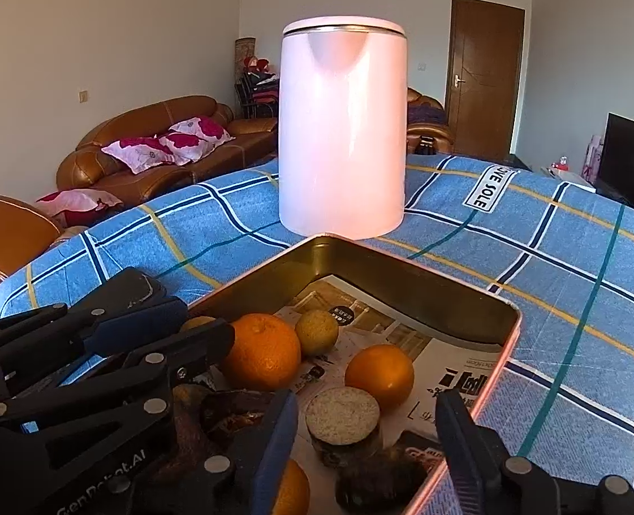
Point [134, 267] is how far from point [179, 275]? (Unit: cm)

About 5.5 centimeters.

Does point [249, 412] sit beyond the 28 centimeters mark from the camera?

No.

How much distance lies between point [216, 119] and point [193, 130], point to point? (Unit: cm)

About 75.8 centimeters.

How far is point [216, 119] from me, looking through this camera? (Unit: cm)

About 325.4 centimeters.

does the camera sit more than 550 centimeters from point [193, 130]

No.

